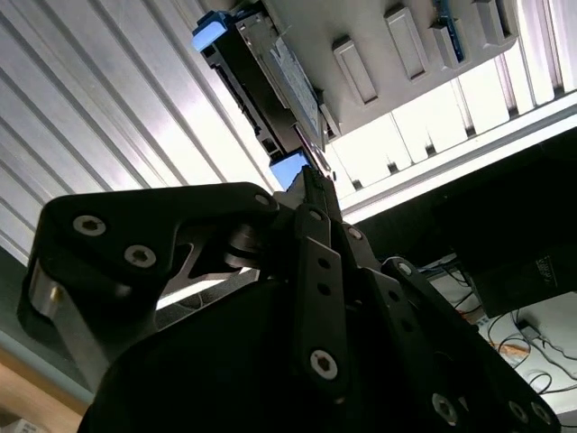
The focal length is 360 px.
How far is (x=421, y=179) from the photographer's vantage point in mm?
370

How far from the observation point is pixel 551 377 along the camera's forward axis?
4.964 feet

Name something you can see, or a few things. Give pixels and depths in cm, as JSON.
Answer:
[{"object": "disk", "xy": [271, 81], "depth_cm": 17.7}]

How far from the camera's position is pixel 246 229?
107 millimetres

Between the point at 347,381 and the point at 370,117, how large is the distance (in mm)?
297

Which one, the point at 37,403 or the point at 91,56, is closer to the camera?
the point at 91,56

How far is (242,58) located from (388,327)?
0.463 ft

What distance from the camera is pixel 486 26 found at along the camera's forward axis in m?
0.279

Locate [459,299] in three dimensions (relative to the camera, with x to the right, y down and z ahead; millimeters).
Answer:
(659, 324, 1359)

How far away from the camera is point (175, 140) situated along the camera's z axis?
355 mm

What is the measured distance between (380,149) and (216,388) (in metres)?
0.325

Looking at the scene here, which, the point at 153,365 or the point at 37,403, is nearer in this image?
the point at 153,365

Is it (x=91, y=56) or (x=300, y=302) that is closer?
(x=300, y=302)

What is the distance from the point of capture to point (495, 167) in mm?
1295

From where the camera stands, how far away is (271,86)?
0.577ft

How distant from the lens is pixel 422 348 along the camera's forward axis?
7.6cm

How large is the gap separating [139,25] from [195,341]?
0.318 meters

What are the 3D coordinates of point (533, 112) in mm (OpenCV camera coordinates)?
(228, -95, 327)
